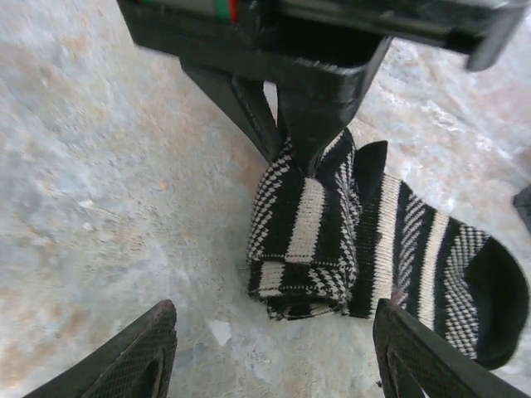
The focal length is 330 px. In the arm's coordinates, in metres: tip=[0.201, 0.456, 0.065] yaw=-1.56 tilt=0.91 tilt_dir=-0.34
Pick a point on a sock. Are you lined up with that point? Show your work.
Sock: at (425, 260)
Going straight down, the gripper lands at: (223, 322)
Offset right in the image ≈ 0.117 m
Offset up in the image ≈ 0.036 m
Image right, in the arm's axes = (cos(yaw), sin(yaw)) = (cos(-1.56), sin(-1.56)) = (0.011, -1.000)
Image up, in the arm's axes = (-sin(yaw), cos(yaw)) = (1.000, 0.011)
Move = offset right · image right + offset up · image up = 0.117 · (0.011, -1.000) + 0.036 · (1.000, 0.011) = (0.037, -0.117) m
Goal = tip + move = (0.201, 0.456) + (0.037, -0.117) = (0.238, 0.339) m
Distance to move = √(0.037² + (-0.117)²) = 0.123 m
Lined up (within 0.02 m)? 0.123 ≥ 0.02, so no
